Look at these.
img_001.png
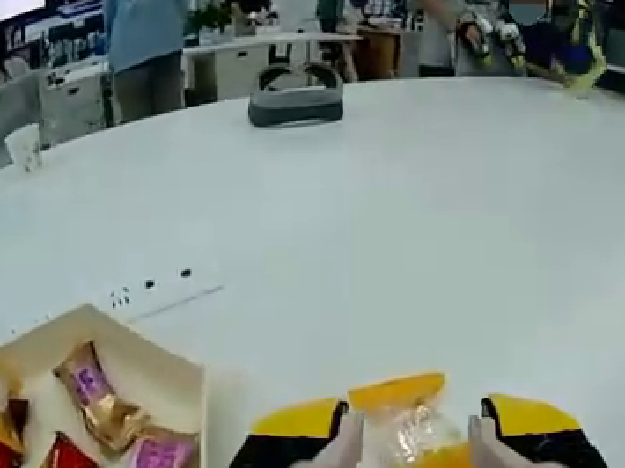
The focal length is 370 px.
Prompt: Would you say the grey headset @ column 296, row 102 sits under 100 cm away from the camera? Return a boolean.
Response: True

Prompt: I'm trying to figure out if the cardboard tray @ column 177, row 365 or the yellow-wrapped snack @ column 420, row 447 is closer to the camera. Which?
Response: The yellow-wrapped snack.

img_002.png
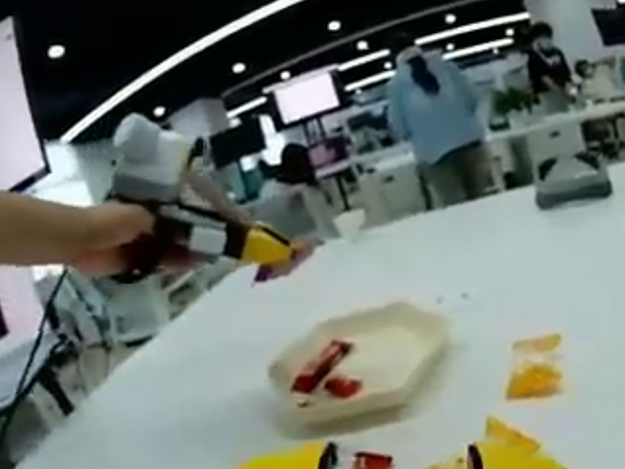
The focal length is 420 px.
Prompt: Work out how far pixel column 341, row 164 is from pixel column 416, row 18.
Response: 302.3 cm.

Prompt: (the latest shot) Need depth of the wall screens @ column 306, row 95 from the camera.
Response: 300.2 cm.

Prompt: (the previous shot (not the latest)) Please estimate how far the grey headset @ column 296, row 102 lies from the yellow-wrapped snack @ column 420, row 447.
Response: 55.0 cm.

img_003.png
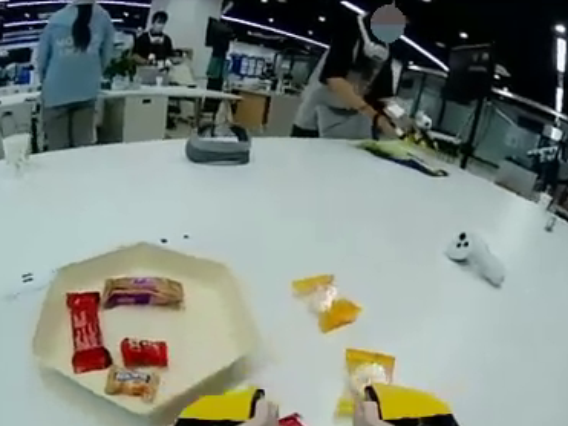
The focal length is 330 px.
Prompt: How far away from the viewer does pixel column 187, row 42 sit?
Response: 472.9 cm.

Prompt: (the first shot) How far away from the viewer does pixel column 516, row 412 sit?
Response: 7.7 cm.

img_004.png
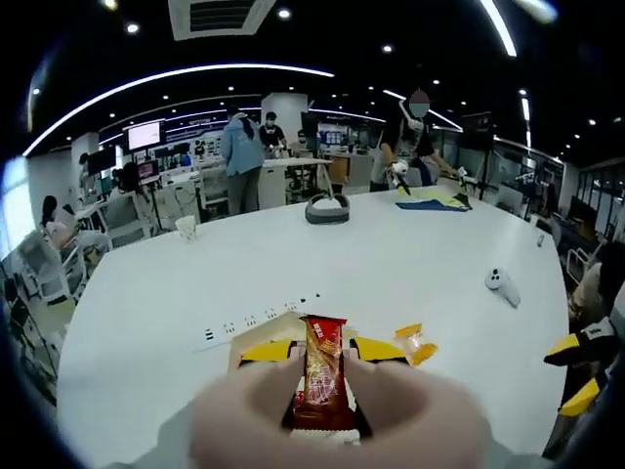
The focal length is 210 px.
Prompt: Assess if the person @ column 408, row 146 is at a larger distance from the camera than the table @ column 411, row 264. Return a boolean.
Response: True

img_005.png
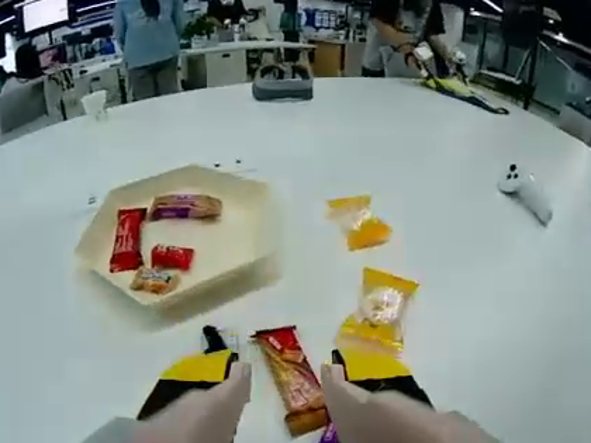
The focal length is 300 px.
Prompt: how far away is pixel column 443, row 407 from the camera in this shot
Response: 17.0 cm.

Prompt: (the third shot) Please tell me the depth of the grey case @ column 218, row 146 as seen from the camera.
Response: 78.3 cm.

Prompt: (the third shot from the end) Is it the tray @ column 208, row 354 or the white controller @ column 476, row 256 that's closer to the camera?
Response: The tray.

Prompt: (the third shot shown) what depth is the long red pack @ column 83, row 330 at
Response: 23.1 cm.

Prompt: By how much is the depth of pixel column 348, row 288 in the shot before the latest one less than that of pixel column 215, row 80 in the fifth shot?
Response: 198.1 cm.

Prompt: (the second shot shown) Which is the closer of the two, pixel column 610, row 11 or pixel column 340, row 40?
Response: Pixel column 610, row 11.

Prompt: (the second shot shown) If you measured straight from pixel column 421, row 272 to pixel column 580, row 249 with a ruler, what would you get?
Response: 27.2 cm.

